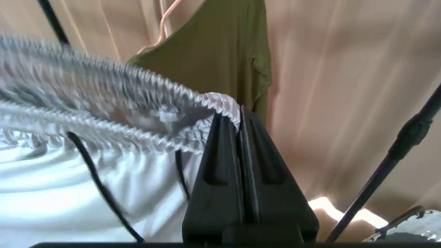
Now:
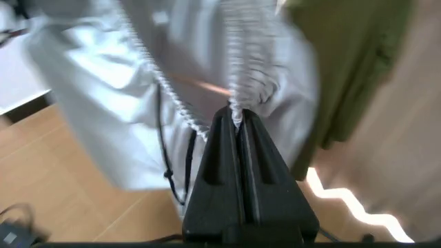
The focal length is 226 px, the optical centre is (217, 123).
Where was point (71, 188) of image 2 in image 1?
out of view
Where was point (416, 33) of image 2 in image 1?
[275, 45]
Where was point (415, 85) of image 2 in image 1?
[292, 85]
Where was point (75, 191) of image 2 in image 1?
out of view
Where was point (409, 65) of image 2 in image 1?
[281, 70]
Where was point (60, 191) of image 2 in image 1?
out of view
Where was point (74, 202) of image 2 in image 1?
out of view
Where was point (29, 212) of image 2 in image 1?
out of view
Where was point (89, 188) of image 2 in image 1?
out of view
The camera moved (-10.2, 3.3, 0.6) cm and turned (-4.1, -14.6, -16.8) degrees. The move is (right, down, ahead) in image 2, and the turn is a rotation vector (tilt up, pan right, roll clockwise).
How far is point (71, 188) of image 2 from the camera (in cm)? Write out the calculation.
In image 1: out of view, so can't triangulate
Estimated depth ~ 114.3 cm
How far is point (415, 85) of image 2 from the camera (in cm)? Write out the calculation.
In image 1: (292, 85)
Lens distortion: too large to triangulate
Estimated depth ~ 58.3 cm
